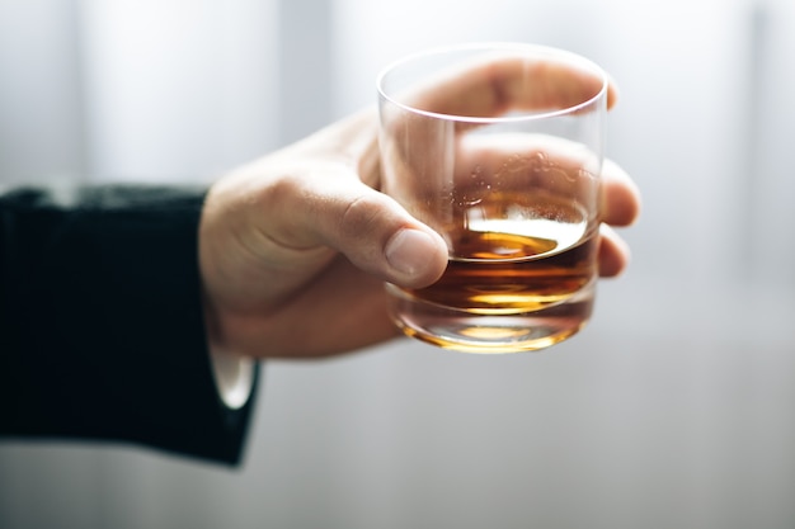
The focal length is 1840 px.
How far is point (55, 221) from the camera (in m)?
0.800
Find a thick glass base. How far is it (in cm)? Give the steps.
Location: (492, 325)
Endpoints: (393, 317), (586, 322)
Apparent span = √((586 − 393)² + (322 − 317)²) = 193 px
True span ≈ 6.8 cm
Depth = focal length × true span ÷ apparent span = 1840 × 6.8 ÷ 193 = 64.8 cm
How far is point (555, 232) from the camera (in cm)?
62.9
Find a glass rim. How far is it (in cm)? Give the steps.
Location: (485, 50)
Endpoints: (376, 80), (607, 80)
Apparent span = 607 − 376 = 231 px
True span ≈ 8.3 cm
Depth = focal length × true span ÷ apparent span = 1840 × 8.3 ÷ 231 = 66.1 cm
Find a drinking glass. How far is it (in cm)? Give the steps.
Location: (497, 190)
Endpoints: (487, 43), (509, 350)
Apparent span = √((509 − 487)² + (350 − 43)²) = 308 px
True span ≈ 10.5 cm
Depth = focal length × true span ÷ apparent span = 1840 × 10.5 ÷ 308 = 62.7 cm
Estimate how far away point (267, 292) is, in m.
0.768
